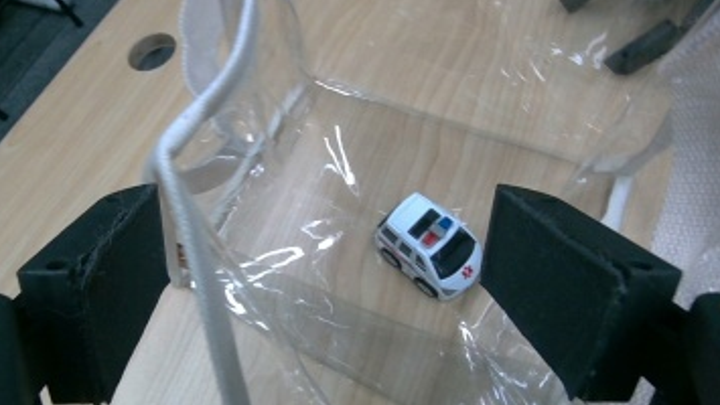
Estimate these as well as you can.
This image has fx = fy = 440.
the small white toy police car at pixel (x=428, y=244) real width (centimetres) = 6.3
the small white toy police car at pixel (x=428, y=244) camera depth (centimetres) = 24.7
